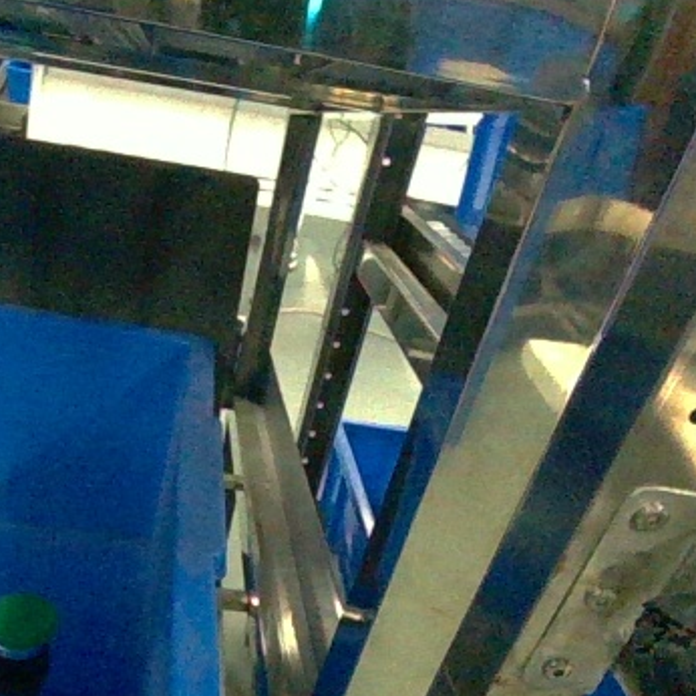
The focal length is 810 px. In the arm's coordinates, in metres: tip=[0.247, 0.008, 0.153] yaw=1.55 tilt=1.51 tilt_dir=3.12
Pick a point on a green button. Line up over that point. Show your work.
Green button: pixel (19, 624)
Going straight down, the gripper lands: below the picture
Error right in the picture ≈ -0.087 m
Error up in the picture ≈ 0.215 m
Picture right, in the arm's axes = (cos(yaw), sin(yaw)) = (cos(1.55), sin(1.55)) = (0.021, 1.000)
Picture up, in the arm's axes = (-sin(yaw), cos(yaw)) = (-1.000, 0.021)
Move = error right * picture right + error up * picture up = -0.087 * (0.021, 1.000) + 0.215 * (-1.000, 0.021) = (-0.217, -0.082) m
Target = tip + move = (0.247, 0.008) + (-0.217, -0.082) = (0.030, -0.074) m
Length of the move = sqrt((-0.217)^2 + (-0.082)^2) = 0.232 m
Lined up before the move (within 0.02 m)? 0.232 >= 0.02, so no
